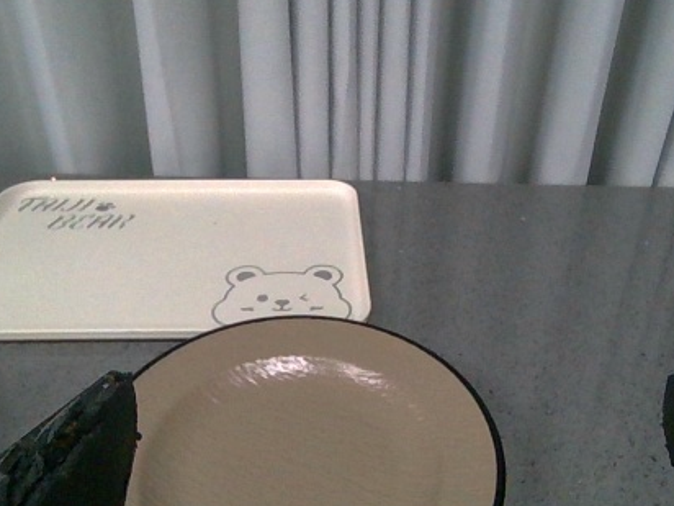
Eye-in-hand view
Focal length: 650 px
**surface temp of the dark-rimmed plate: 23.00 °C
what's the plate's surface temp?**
23.00 °C

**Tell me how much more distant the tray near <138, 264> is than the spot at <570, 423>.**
about 16.3 centimetres

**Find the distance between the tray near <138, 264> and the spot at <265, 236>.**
about 12.4 centimetres

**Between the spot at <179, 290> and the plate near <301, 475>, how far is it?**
about 23.5 centimetres

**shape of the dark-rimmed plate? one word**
Round

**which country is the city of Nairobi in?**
Nairobi is in Kenya.

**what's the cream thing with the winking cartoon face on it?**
It's a flat rectangular tray with a bear drawing.

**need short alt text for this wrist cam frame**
A beige plate and a cream bear-print tray on a speckled grey surface in front of a pale curtain.

